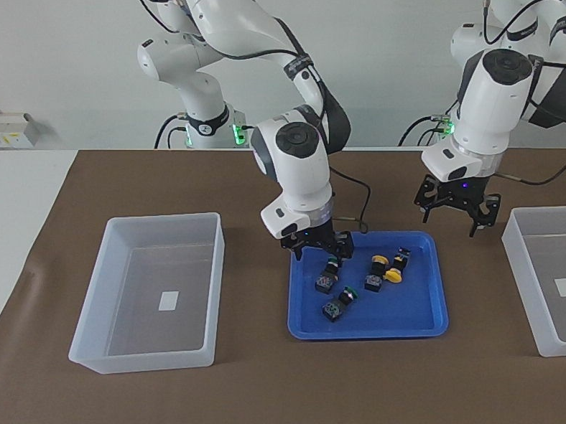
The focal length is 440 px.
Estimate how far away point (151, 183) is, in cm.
115.6
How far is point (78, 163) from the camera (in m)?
1.189
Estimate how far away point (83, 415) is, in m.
0.816
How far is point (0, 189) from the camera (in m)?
1.130
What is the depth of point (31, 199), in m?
1.110
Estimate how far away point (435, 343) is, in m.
0.918
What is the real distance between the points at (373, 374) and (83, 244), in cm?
73.9
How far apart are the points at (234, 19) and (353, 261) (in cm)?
55.2
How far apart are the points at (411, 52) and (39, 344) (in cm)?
150.4
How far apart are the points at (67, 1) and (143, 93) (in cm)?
39.1
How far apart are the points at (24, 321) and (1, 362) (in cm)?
9.0
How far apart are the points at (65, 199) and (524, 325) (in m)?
1.139
